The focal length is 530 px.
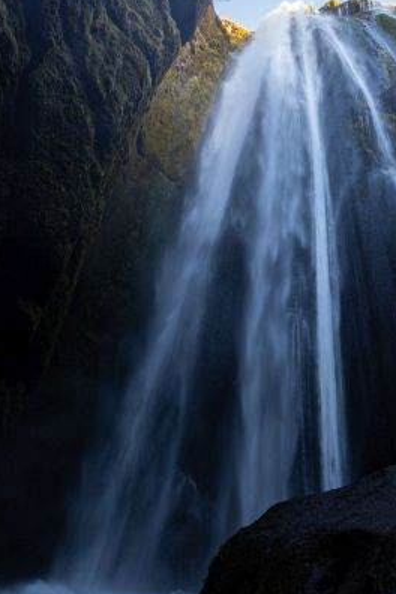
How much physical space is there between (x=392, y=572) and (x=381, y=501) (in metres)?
1.37

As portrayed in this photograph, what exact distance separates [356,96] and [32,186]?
33.3 feet

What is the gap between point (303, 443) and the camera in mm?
9670

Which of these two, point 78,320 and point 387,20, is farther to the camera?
point 387,20

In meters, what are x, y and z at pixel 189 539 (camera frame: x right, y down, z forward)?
(-0.13, 4.31, 9.28)

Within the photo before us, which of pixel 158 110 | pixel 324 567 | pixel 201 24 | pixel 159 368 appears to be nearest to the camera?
pixel 324 567

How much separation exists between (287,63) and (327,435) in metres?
11.8

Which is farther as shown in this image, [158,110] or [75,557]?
[158,110]

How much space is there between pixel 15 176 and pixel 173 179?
5.43 m

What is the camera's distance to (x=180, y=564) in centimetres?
903

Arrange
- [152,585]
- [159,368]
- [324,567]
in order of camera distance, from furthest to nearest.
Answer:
[159,368] > [152,585] > [324,567]

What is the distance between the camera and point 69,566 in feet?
28.5

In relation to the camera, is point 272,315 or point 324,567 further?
point 272,315

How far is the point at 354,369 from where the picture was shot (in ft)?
33.3

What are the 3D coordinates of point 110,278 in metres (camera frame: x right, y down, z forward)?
(-1.64, -0.34, 10.26)

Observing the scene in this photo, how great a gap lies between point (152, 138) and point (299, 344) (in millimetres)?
5632

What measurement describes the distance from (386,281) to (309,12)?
13.5m

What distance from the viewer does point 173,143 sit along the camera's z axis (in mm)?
12757

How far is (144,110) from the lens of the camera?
34.0 feet

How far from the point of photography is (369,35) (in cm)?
1688

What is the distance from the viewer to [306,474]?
9.26 m

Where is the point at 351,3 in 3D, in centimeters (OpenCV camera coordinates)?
(590, -1115, 2006)

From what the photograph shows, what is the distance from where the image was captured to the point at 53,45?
7.59 meters
